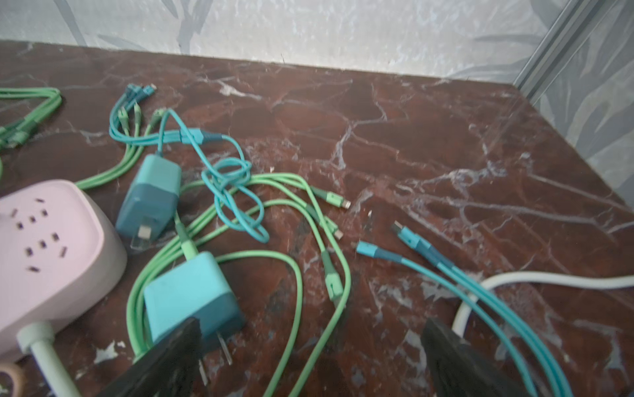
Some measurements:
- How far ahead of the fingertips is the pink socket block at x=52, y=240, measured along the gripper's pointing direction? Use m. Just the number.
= 0.05
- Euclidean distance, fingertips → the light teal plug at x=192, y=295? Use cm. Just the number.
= 7
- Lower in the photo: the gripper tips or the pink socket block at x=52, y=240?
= the gripper tips
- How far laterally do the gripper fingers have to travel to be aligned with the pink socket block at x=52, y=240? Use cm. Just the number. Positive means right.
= -16
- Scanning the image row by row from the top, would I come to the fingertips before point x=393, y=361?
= yes
